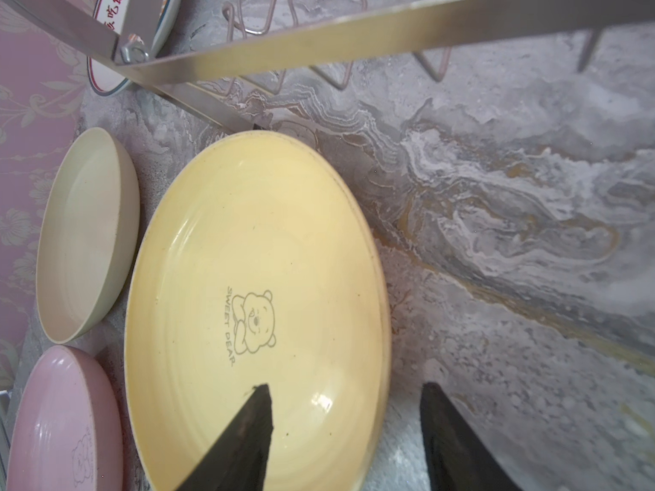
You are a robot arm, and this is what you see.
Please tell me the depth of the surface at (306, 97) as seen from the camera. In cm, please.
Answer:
18.0cm
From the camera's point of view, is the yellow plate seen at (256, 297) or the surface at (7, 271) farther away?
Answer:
the surface at (7, 271)
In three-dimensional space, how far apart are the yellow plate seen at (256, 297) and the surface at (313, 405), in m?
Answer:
0.066m
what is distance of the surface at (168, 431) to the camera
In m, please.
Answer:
0.193m
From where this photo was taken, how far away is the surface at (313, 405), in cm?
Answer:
14.8cm
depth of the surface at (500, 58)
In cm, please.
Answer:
11.8cm
